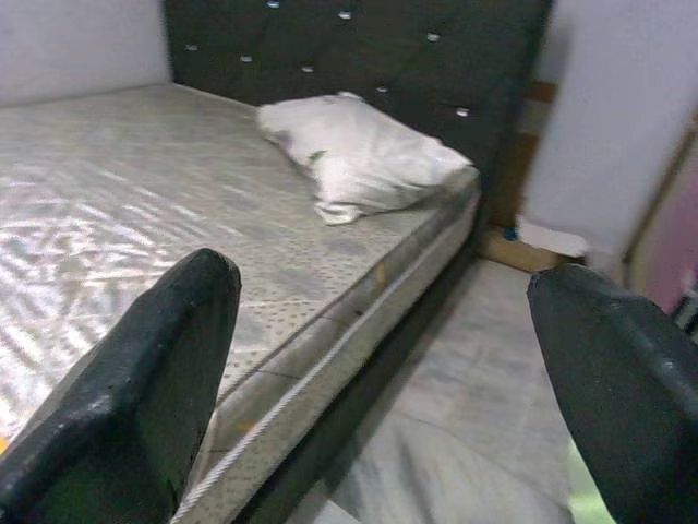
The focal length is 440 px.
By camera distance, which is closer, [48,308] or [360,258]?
[48,308]

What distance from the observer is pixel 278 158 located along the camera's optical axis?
47.21 inches

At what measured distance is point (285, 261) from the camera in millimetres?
802

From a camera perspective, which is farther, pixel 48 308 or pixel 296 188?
pixel 296 188

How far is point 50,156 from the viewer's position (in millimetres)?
1059

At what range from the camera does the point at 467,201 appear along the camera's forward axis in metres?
1.185

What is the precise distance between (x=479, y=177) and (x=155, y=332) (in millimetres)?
1295

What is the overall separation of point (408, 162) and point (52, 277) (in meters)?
0.697

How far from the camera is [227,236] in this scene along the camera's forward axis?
2.785 ft

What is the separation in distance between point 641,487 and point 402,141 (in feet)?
3.204

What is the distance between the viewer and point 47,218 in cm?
83.0

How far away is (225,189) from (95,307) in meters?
0.436

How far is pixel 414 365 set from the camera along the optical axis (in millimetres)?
1124

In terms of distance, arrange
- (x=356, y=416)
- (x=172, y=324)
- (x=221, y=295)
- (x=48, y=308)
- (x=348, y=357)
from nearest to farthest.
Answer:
(x=172, y=324), (x=221, y=295), (x=48, y=308), (x=348, y=357), (x=356, y=416)

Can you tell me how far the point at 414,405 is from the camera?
102.2cm

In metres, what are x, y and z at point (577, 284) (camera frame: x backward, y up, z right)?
(-0.086, -0.005, 0.045)

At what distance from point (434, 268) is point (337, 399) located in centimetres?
42.2

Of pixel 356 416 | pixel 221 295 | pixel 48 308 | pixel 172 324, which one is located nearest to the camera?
pixel 172 324

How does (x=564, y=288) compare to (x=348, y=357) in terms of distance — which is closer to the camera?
(x=564, y=288)

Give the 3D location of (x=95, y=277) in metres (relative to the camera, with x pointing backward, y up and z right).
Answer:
(-0.705, -0.034, -0.406)

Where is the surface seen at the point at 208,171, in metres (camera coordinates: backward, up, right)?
(-1.085, 0.209, -0.345)

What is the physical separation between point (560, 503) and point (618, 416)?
39.14 inches

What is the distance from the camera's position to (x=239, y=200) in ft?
3.204
